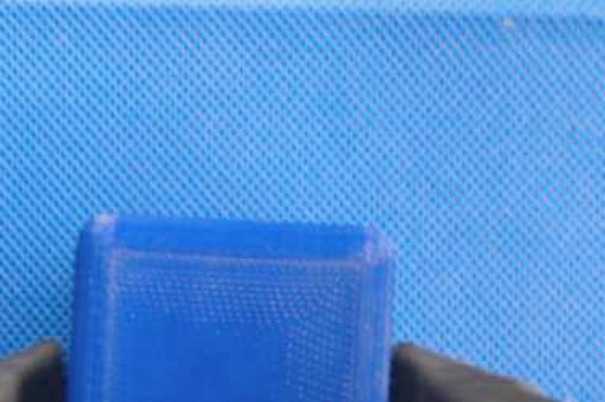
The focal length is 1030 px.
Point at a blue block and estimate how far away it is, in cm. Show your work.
Position in the image: (232, 381)
Opposite edges: (66, 366), (388, 381)
Size in pixels = √((388 − 66)² + (381 − 366)²) = 322 px
Physical size ≈ 4.3 cm
Depth = focal length × physical size / size in pixels = 1030 × 4.3 / 322 = 13.8 cm
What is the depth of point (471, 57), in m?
0.180
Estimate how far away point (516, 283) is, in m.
0.179
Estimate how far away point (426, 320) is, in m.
0.179
